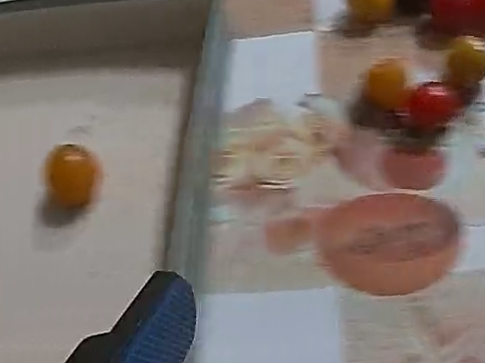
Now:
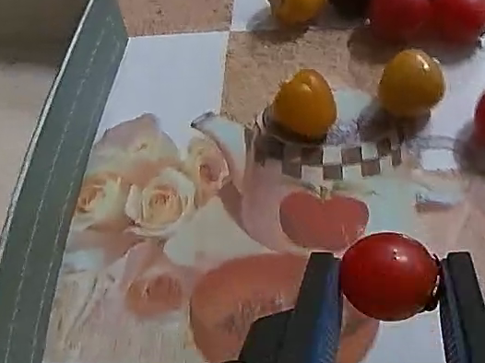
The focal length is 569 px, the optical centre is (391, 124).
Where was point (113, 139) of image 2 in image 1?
[234, 119]
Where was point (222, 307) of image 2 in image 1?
[344, 236]
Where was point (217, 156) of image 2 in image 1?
[323, 125]
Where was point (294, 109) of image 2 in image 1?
[381, 87]
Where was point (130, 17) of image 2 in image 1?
[232, 24]
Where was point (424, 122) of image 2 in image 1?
[480, 90]
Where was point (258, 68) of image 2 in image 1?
[344, 58]
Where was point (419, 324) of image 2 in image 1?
out of view
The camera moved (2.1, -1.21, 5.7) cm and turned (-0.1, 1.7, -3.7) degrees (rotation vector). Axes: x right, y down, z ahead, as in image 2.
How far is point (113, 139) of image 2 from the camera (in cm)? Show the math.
Same point in image 1: (234, 119)
Lens distortion: too large to triangulate
Depth by eye ~ 17.6 cm
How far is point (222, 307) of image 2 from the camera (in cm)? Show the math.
Same point in image 1: (344, 236)
Lens distortion: too large to triangulate
Depth by eye ~ 14.9 cm
